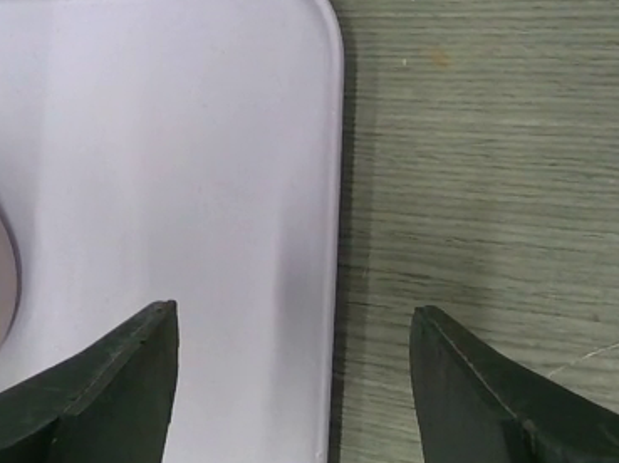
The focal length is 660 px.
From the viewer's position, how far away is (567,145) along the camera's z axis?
0.628 ft

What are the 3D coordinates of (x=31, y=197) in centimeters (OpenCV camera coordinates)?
(-10.3, -1.3, 24.1)

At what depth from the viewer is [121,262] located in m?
0.232

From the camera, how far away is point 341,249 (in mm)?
211

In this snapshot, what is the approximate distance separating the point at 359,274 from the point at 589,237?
6.9 cm

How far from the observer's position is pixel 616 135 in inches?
7.39

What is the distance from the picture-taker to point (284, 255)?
8.46 inches

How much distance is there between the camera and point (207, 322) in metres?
0.223

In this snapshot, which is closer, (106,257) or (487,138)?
(487,138)

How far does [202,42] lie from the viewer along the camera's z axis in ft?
0.721

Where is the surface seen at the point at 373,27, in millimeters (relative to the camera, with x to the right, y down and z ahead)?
(20, -63, 206)

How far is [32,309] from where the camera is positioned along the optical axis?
24.3cm

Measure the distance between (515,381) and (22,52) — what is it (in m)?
0.216

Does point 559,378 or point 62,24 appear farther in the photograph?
point 62,24

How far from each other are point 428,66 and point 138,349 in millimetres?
131

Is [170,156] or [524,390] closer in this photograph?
[524,390]

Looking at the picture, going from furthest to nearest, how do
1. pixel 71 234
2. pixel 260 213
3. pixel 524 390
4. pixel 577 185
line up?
pixel 71 234 → pixel 260 213 → pixel 577 185 → pixel 524 390

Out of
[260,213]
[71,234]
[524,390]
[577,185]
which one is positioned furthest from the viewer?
[71,234]

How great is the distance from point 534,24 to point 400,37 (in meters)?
0.039

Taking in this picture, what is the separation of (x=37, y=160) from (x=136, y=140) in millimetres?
42

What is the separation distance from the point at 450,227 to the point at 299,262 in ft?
0.161

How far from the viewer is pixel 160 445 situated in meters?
0.131

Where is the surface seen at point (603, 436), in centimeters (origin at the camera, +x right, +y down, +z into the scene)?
(3.3, 2.3, 7.3)
